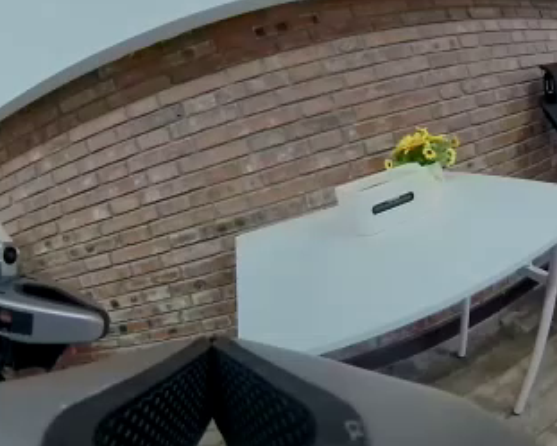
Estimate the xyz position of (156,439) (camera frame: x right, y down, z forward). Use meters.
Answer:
(-0.033, 0.067, 0.064)

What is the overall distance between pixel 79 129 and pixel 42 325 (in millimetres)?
876

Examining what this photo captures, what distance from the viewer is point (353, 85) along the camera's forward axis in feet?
2.827

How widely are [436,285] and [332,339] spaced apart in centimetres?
17.7

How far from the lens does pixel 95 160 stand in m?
0.777

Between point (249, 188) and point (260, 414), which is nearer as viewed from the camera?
point (260, 414)

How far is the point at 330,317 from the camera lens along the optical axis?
15.19 inches

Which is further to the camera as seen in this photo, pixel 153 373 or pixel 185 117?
pixel 185 117

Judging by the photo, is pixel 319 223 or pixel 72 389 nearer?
pixel 72 389

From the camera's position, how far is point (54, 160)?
748mm

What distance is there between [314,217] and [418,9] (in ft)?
2.881

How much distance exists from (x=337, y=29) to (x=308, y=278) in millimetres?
824

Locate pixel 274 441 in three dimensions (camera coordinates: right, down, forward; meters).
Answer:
(0.002, 0.063, 0.067)

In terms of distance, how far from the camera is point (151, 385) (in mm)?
65

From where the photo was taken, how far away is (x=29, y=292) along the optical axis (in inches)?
7.00

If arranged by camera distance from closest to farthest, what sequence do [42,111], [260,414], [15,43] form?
[260,414] < [15,43] < [42,111]

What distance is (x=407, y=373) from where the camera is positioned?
1.059 metres

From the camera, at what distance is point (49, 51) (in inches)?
21.73

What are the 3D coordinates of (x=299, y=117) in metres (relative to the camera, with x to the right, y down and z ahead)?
(0.077, -0.341, 0.858)

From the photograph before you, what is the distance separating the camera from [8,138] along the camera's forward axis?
2.263 feet

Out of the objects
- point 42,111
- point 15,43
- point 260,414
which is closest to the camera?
point 260,414

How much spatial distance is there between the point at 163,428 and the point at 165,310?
983 mm

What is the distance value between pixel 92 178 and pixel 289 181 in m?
0.684
